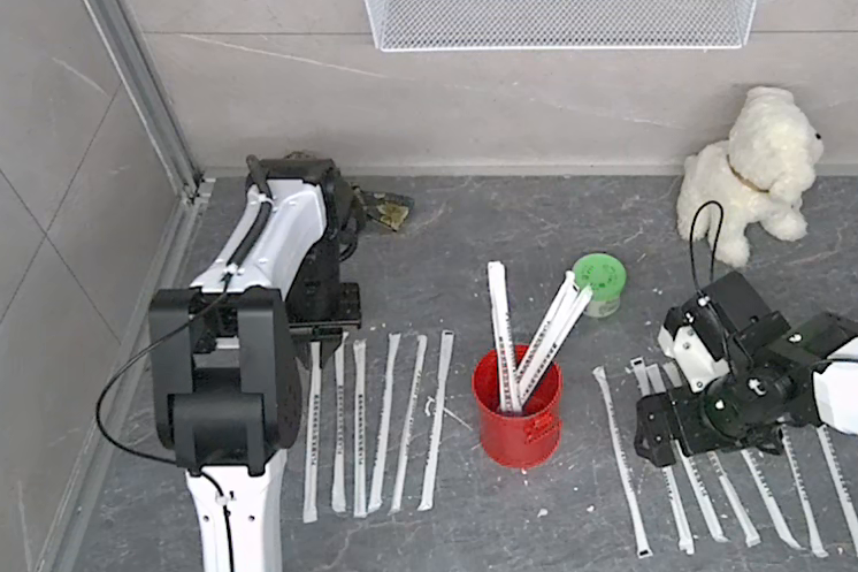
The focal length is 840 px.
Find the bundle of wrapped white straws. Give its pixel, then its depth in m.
(515, 378), 0.911 m
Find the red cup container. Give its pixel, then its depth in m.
(519, 440), 0.885 m
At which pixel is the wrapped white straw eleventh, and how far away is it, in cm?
(382, 436), 96.2 cm
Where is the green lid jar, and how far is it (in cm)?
(605, 273), 105.3 cm
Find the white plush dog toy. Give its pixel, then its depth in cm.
(758, 174), 101.7 cm
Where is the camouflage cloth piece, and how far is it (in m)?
(392, 212), 1.165 m
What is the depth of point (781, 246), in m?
1.15
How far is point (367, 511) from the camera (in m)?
0.91
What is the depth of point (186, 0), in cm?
106.5
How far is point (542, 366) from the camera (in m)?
0.90
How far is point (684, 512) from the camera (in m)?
0.91
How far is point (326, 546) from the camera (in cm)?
88.8
